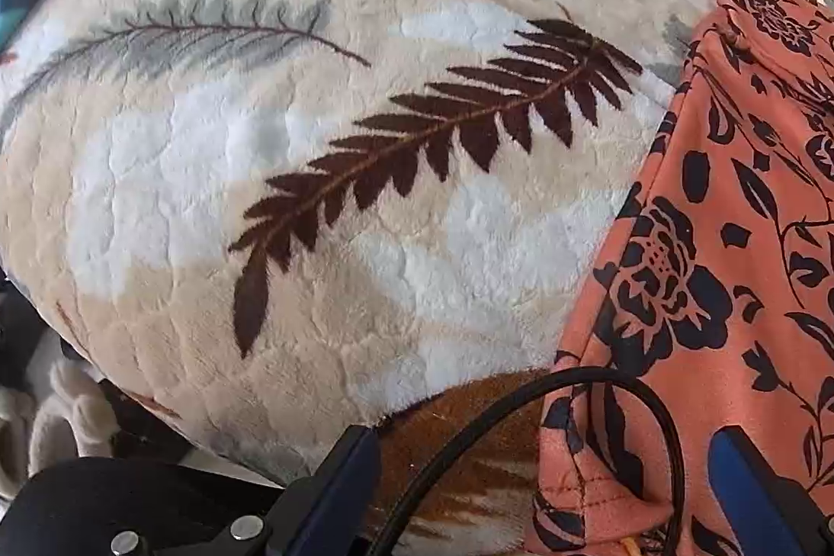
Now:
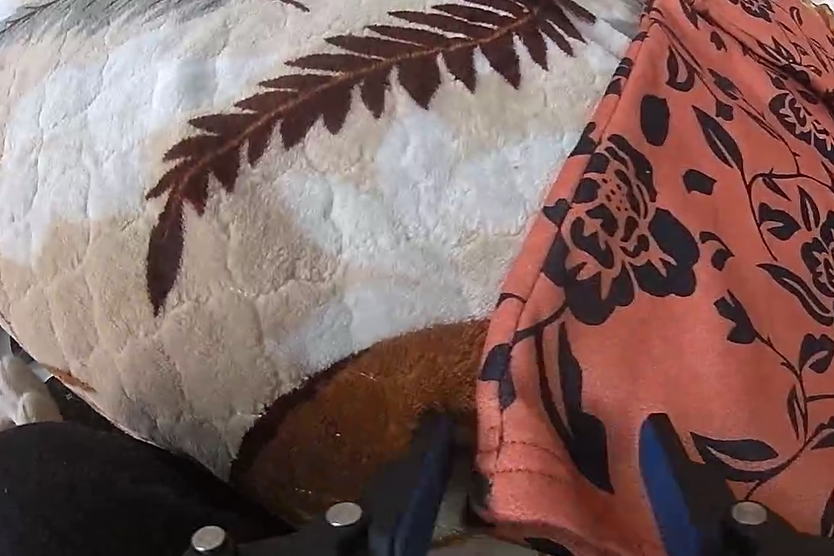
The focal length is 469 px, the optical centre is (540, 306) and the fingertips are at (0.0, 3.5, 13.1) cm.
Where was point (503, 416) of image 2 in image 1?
[575, 459]
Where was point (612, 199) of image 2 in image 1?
[655, 261]
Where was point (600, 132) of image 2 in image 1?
[645, 194]
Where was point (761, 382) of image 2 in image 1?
[781, 425]
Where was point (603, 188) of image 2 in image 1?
[647, 251]
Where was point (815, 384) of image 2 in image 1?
[832, 424]
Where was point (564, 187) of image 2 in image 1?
[612, 250]
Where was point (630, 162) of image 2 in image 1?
[672, 223]
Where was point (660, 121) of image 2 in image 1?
[701, 177]
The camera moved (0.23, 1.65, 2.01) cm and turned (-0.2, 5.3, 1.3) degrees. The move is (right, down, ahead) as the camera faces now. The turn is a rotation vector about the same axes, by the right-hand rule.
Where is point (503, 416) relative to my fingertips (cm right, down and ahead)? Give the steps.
In image 1: (575, 459)
Lens distortion: too large to triangulate
Estimated depth ≈ 10.9 cm
Right of the camera = (x - centre x) · depth / focal length = (503 - 540) · 10.9 / 469 = -0.9 cm
Down from the camera = (y - centre y) · depth / focal length = (416 - 306) · 10.9 / 469 = 2.6 cm
From the fingertips = (right, down, depth) - fingertips = (-0.9, 2.6, 10.9) - (0.0, 3.5, 13.1) = (-0.9, -0.9, -2.2) cm
Between the fingers? maybe
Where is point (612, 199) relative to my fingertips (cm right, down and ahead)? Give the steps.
In image 1: (655, 261)
Lens distortion: small
With the camera's turn undone = (655, 261) rotated by (0.2, -5.3, -1.3) degrees = (609, 258)
Disparity in y = 258 - 199 = 59 px
Pixels from centre = 258 - 306 = -48 px
Depth = (focal length · move down - pixels from centre · move ahead) / disparity = (469 · 1.65 - (-48) · 2.01) / 59 = (773.85 - (-96.48)) / 59 = 870.33 / 59 = 14.8 cm
Right of the camera = (x - centre x) · depth / focal length = (612 - 540) · 14.8 / 469 = 2.3 cm
Down from the camera = (y - centre y) · depth / focal length = (199 - 306) · 14.8 / 469 = -3.4 cm
From the fingertips = (right, down, depth) - fingertips = (2.3, -3.4, 14.8) - (0.0, 3.5, 13.1) = (2.3, -6.9, 1.7) cm
Between the fingers? no
